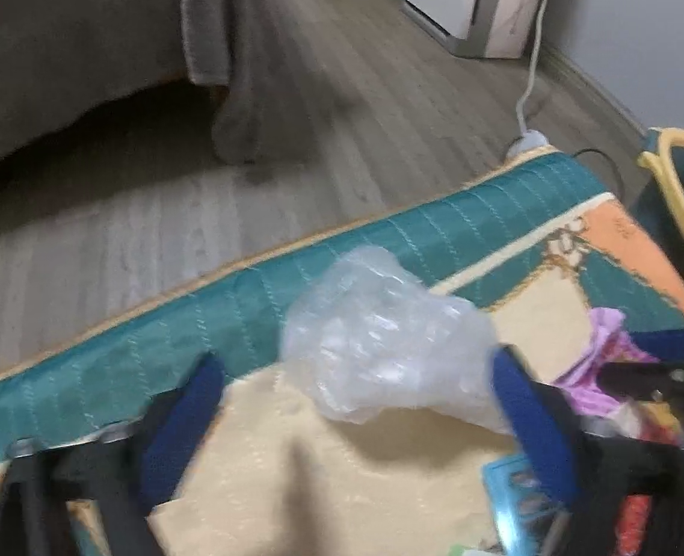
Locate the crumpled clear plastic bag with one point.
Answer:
[382, 331]

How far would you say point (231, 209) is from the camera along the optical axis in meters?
0.519

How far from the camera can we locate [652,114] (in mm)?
544

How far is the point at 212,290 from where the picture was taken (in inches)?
7.14

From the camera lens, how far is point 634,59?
52.6 cm

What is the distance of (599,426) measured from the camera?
0.065 metres

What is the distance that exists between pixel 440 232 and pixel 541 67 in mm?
968

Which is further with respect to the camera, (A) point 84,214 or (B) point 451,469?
(A) point 84,214

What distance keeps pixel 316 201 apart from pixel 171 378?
40.7cm

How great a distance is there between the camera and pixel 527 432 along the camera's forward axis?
0.080 metres

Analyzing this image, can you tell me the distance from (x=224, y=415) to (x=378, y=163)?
498mm

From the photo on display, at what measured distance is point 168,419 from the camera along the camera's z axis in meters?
0.080

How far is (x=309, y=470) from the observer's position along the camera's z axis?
0.487 feet

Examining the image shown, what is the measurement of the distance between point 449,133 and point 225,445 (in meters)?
0.634

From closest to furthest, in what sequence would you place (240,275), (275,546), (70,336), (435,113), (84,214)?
1. (275,546)
2. (240,275)
3. (70,336)
4. (84,214)
5. (435,113)

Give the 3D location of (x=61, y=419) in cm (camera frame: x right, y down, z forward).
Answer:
(-14.5, 7.5, 14.0)

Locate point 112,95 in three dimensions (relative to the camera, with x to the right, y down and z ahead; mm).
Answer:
(-350, -264, 427)

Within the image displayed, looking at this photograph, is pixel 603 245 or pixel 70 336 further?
pixel 70 336
